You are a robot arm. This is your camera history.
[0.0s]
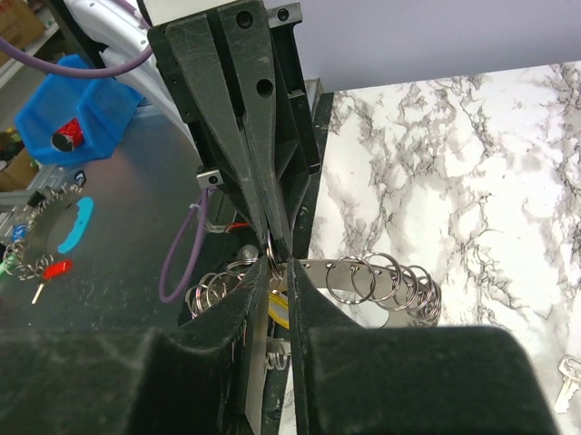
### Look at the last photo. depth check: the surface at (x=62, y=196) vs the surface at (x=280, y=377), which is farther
the surface at (x=62, y=196)

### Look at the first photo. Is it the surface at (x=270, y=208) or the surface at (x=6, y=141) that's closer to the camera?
the surface at (x=270, y=208)

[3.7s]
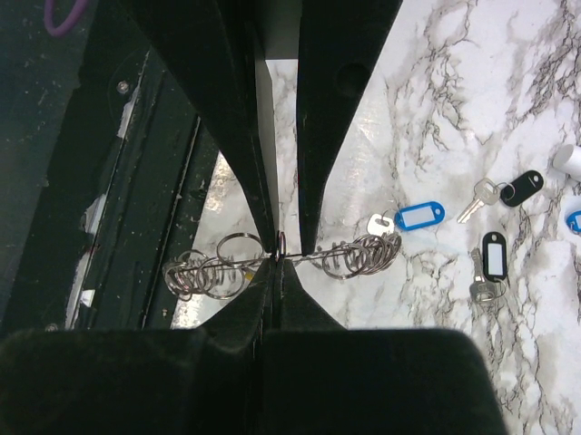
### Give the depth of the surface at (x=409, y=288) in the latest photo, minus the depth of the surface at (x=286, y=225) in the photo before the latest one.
0.172 m

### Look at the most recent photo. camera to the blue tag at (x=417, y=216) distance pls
about 0.340 m

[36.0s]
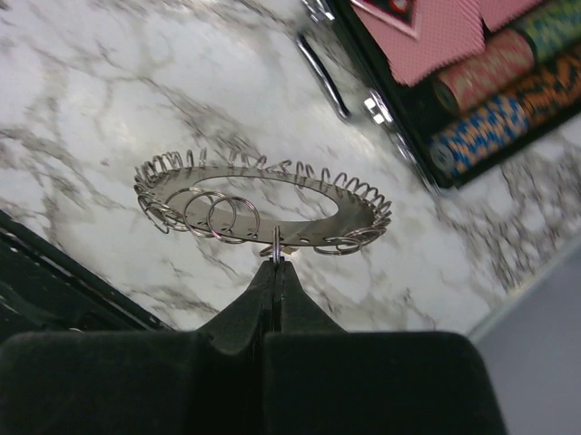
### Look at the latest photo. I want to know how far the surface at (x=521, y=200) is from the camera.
about 0.359 m

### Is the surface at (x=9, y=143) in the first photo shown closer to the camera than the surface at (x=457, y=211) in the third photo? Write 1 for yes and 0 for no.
0

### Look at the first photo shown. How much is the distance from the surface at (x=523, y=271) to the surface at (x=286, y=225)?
about 0.326 m

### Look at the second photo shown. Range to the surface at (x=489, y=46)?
about 0.360 m

